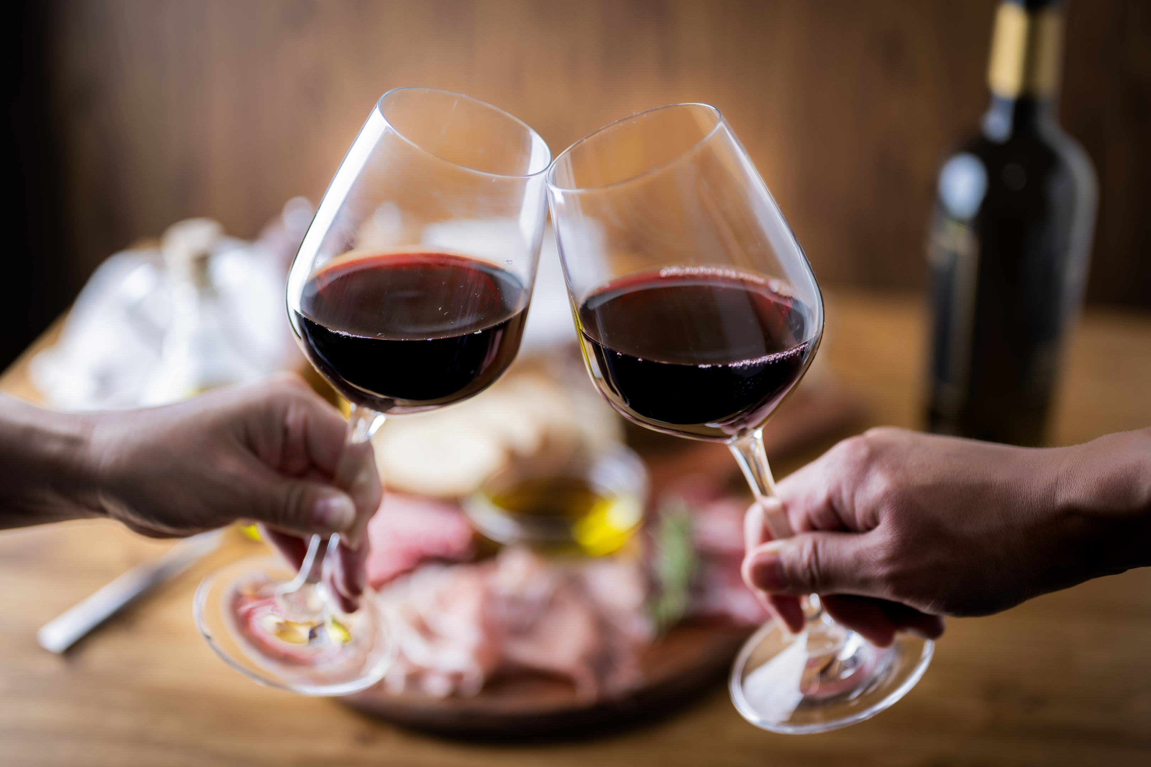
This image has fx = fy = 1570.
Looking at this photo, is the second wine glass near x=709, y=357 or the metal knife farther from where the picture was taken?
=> The metal knife
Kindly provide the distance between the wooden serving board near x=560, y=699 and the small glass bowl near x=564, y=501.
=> 6.1 inches
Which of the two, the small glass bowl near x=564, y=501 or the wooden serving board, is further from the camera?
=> The small glass bowl
